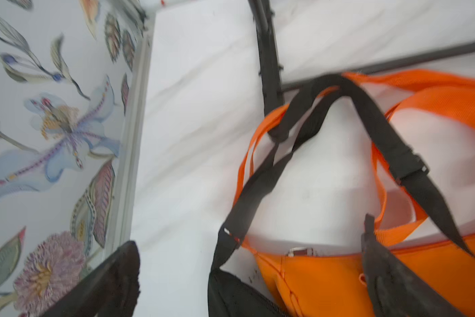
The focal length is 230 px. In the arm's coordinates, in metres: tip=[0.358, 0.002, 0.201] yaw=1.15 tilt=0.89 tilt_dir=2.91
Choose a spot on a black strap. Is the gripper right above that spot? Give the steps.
Black strap: at (407, 168)
Going straight down, the gripper lands at: (290, 236)
Gap right in the image ≈ 0.121 m
Gap up in the image ≈ 0.057 m
Image right, in the arm's axes = (cos(yaw), sin(yaw)) = (cos(1.15), sin(1.15)) = (0.408, 0.913)
Image up, in the arm's axes = (-sin(yaw), cos(yaw)) = (-0.913, 0.408)
Move = gap right * image right + gap up * image up = 0.121 * (0.408, 0.913) + 0.057 * (-0.913, 0.408) = (-0.003, 0.134) m
New position = tip + move = (0.358, 0.002) + (-0.003, 0.134) = (0.355, 0.136) m
Distance to move = sqrt((-0.003)^2 + 0.134^2) = 0.134 m
Lined up (within 0.02 m)? 0.134 >= 0.02, so no
